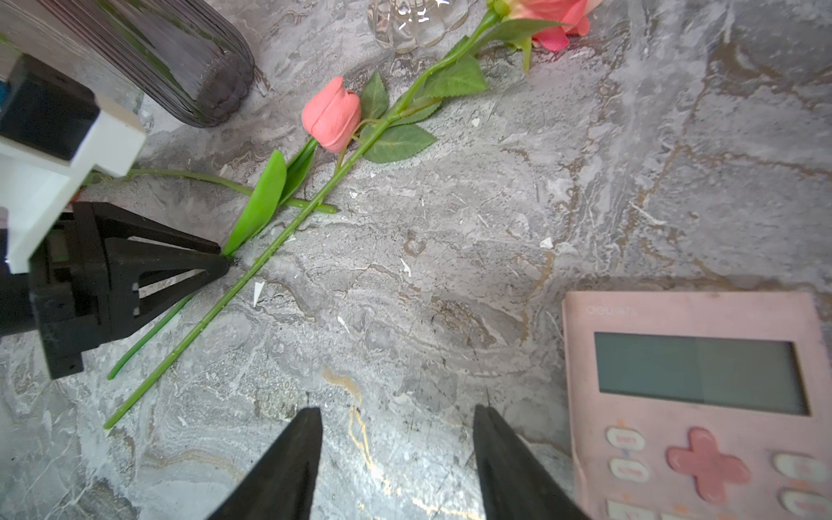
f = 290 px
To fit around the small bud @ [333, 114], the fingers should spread 4 cm.
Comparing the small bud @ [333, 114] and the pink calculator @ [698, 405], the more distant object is the small bud.
